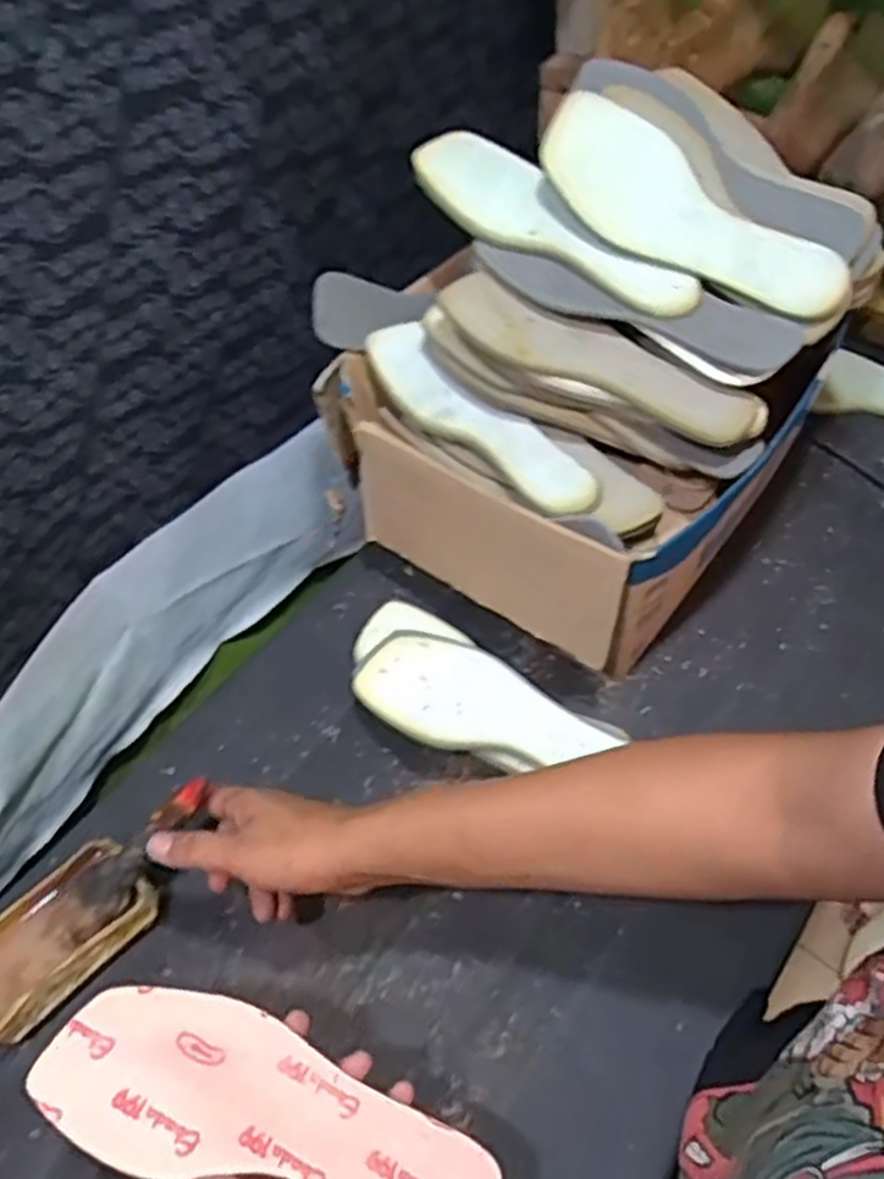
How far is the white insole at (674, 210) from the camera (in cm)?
62.9
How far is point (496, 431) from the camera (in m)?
0.665
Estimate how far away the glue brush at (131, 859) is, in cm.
58.7
